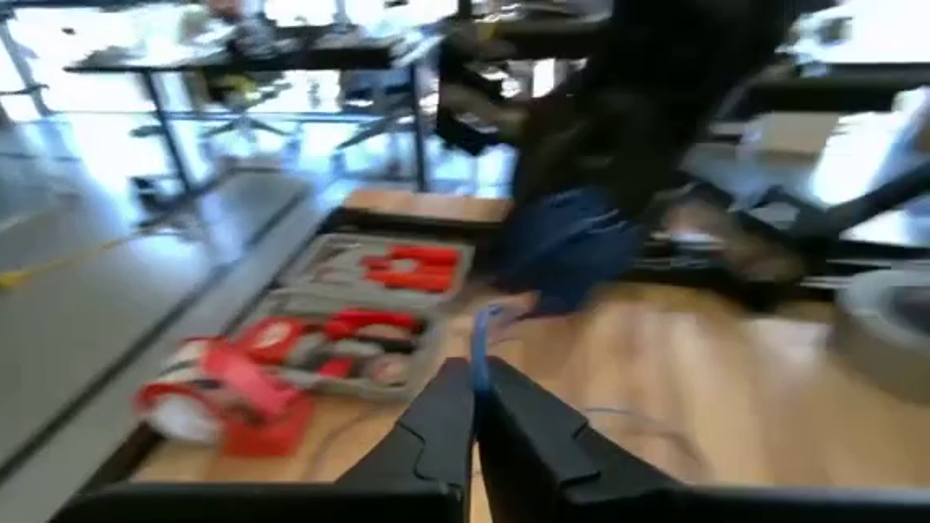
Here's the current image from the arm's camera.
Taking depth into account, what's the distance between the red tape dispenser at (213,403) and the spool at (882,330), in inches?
I get 22.6 in.
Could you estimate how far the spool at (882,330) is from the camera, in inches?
The spool at (882,330) sits about 17.8 in away.
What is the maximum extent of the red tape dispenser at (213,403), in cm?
It's 12.4 cm long.
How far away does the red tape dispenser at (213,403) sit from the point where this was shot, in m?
It's roughly 0.421 m from the lens.
